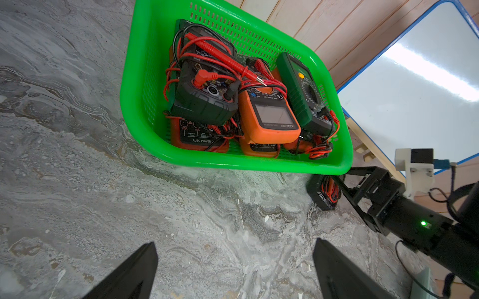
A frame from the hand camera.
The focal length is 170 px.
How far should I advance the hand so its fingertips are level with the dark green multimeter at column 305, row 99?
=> Around 22.4 cm to go.
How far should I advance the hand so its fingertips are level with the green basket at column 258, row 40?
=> Around 31.4 cm to go.
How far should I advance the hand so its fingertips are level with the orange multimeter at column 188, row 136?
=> Around 15.7 cm to go.
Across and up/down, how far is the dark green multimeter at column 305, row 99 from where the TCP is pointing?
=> 11.6 cm to the right and 3.7 cm up, roughly.
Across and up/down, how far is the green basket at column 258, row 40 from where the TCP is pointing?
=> Needs 4.4 cm to the right and 12.2 cm up to point at the green basket at column 258, row 40.
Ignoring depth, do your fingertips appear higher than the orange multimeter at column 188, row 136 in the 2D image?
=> No.
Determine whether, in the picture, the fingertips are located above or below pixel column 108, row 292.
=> The fingertips appear above pixel column 108, row 292 in the picture.
